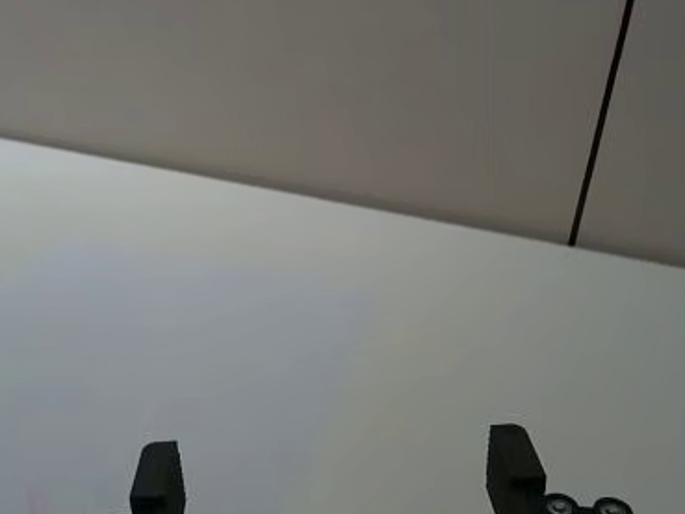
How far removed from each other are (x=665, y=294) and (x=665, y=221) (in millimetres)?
71

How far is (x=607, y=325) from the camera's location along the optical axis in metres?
0.430

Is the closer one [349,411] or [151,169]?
[349,411]

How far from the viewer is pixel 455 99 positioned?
51.8 centimetres

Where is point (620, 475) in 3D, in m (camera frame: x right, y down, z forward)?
(0.127, 0.100, 0.335)

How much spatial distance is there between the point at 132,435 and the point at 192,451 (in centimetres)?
2.9

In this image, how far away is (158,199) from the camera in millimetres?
523

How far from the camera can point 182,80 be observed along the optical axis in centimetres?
57.1

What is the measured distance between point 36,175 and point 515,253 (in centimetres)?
35.2

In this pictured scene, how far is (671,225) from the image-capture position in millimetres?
512

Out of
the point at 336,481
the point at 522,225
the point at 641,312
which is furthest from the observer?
the point at 522,225

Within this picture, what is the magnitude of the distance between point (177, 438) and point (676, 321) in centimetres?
29.8

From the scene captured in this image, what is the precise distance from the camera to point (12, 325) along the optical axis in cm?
39.0

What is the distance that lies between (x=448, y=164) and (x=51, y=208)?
0.284m

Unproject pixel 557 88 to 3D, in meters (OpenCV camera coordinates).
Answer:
(0.145, -0.114, 0.498)

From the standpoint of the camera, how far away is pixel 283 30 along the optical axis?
1.747 ft

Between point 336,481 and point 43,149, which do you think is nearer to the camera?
point 336,481

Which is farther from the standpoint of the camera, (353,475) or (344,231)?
(344,231)

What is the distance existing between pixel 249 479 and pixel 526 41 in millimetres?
338

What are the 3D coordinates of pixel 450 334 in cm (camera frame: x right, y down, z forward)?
(6.0, 4.4, 41.3)

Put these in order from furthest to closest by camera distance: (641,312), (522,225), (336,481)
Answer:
(522,225), (641,312), (336,481)

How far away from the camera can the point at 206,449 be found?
0.331 meters

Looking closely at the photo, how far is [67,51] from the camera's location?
588mm
